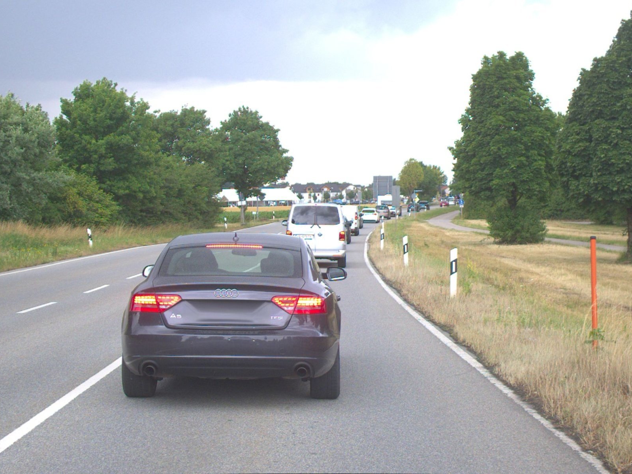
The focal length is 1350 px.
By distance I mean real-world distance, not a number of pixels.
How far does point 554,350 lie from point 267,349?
15.8ft

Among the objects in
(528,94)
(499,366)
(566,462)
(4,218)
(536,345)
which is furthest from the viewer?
(528,94)

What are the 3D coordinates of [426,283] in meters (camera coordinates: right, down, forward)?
(2.41, 1.02, 29.59)

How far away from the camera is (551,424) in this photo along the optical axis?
34.0ft

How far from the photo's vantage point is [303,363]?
1011cm

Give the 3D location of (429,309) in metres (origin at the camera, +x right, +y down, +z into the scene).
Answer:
(1.97, 1.24, 23.50)

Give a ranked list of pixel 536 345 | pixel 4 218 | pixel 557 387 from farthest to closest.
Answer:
1. pixel 4 218
2. pixel 536 345
3. pixel 557 387

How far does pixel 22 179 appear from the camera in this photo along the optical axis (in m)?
60.3

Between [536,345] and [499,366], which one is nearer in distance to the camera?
[499,366]

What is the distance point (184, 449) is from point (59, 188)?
55.4 metres

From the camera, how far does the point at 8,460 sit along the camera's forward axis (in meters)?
8.57

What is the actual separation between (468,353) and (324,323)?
5.76m

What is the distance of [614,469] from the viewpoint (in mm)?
8418

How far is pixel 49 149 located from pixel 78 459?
5270 centimetres

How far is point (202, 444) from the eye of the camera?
363 inches

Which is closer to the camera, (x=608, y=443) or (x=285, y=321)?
(x=608, y=443)

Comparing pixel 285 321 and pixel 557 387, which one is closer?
pixel 285 321

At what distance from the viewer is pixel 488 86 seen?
73501 millimetres

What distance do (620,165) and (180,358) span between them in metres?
44.2

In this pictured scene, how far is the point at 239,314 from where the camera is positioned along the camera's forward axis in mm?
10261

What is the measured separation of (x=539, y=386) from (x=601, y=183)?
137ft

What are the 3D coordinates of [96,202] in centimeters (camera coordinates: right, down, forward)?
(-1242, -192, 7683)

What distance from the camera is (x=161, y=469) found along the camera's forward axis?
8352 millimetres
